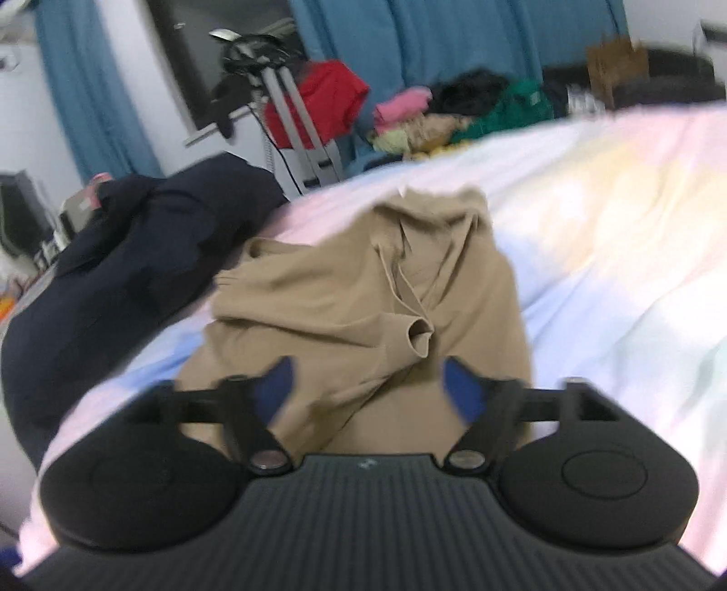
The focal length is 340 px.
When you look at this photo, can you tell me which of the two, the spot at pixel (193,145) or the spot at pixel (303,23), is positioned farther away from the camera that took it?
the spot at pixel (193,145)
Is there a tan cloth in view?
yep
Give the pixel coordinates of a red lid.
I can't answer that: there isn't a red lid in the photo.
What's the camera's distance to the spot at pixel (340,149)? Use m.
approx. 1.314 metres
